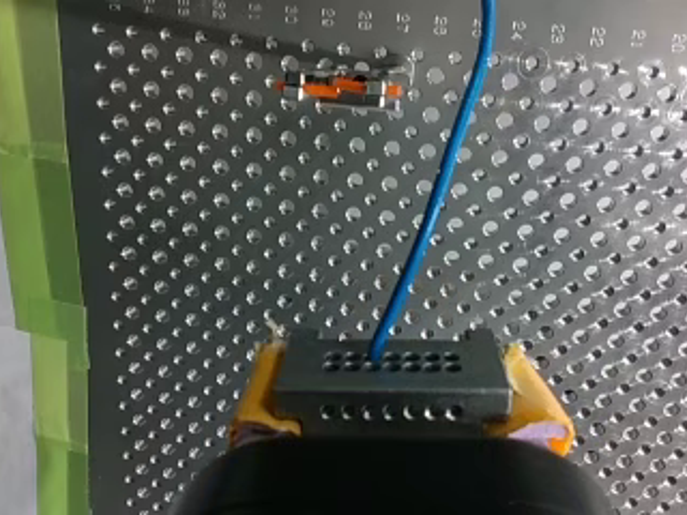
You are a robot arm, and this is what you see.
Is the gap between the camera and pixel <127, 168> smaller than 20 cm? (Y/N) N.
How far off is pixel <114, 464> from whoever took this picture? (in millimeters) 468 mm.
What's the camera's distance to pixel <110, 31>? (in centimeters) 37.4 cm.
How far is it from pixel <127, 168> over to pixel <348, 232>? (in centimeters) 13.8 cm.
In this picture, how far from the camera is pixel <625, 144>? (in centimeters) 33.9 cm.
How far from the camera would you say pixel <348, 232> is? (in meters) 0.382 m.
